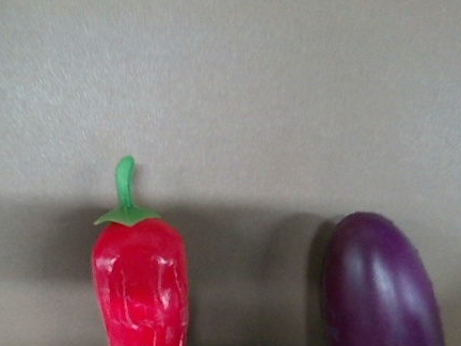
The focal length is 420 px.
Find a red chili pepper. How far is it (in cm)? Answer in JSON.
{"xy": [139, 256], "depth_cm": 12.2}
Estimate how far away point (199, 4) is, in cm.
14.2
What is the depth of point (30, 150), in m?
0.144
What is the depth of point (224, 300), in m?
0.160
